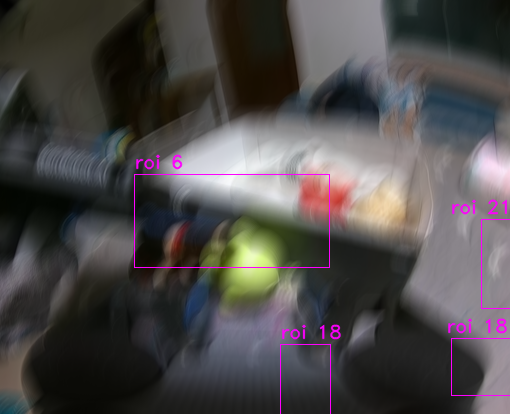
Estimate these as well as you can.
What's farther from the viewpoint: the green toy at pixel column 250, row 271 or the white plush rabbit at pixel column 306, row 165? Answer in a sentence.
That would be the white plush rabbit.
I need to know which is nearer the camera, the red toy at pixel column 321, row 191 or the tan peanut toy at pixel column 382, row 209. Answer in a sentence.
It looks like the tan peanut toy is nearer.
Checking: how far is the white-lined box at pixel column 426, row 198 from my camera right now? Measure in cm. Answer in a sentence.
I'd say 15.3 cm.
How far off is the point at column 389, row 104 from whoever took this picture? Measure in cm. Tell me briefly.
About 119.2 cm.
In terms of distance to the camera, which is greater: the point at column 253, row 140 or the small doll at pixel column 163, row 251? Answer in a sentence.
The more distant is the point at column 253, row 140.
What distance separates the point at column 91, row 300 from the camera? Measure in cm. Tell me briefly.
Roughly 21.8 cm from the viewpoint.
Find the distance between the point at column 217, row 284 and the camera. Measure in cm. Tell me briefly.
Approximately 21.4 cm.
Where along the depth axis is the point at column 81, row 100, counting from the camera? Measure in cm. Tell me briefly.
Estimated at 301.3 cm.
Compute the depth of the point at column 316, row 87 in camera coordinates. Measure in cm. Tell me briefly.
Maybe 142.4 cm.
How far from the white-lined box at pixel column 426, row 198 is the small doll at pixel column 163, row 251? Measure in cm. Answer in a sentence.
My estimate is 23.1 cm.
